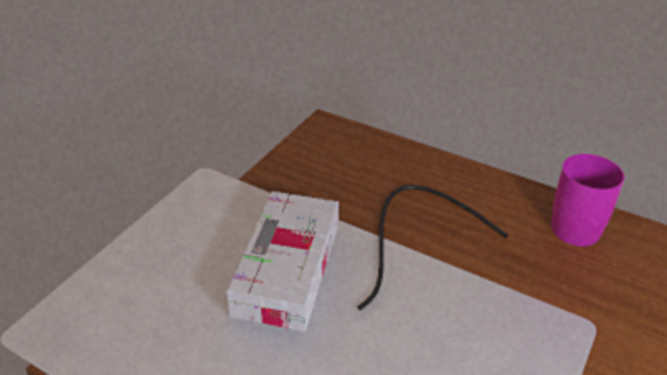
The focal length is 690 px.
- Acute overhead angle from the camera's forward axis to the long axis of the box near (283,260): 11°
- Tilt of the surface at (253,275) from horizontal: 0°
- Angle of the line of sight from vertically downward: 51°
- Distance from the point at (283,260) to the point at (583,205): 0.360 meters
